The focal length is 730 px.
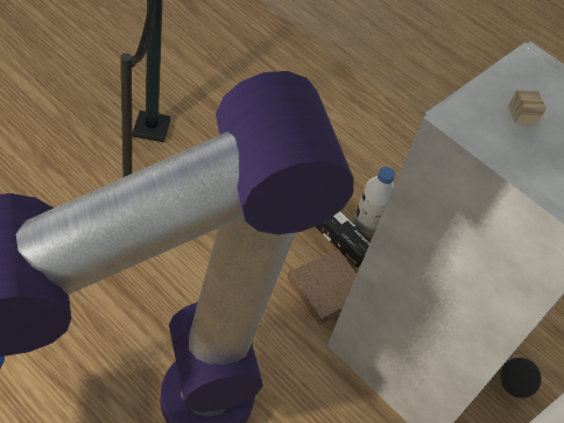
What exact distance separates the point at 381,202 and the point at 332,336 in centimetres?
26.9

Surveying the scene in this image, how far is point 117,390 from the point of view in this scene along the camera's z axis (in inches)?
45.31

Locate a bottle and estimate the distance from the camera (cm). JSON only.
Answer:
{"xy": [374, 201], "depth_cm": 133.6}

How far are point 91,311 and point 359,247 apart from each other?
48.0 centimetres

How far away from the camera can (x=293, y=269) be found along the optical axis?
1.31 metres

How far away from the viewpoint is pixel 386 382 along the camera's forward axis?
46.18 inches

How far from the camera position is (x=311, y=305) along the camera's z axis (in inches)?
50.13

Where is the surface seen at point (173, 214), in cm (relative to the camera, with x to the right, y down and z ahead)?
(-10.1, 0.3, 69.0)

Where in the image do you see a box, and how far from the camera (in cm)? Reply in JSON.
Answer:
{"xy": [324, 284], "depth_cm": 129.8}

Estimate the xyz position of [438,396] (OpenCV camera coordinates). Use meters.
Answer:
(0.233, 0.275, 1.085)

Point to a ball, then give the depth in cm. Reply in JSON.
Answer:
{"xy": [521, 378], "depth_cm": 120.0}

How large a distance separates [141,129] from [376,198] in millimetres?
492

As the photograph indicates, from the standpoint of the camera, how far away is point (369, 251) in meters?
1.02

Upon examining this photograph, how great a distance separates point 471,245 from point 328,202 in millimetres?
250

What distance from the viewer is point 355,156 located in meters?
1.53

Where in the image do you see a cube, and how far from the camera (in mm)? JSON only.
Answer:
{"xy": [527, 107], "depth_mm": 818}

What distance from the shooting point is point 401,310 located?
1.04m

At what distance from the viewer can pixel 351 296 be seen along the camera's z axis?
111.8 cm

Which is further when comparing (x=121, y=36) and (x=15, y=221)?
(x=121, y=36)

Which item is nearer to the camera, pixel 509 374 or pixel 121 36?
pixel 509 374

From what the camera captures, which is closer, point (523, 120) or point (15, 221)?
point (15, 221)
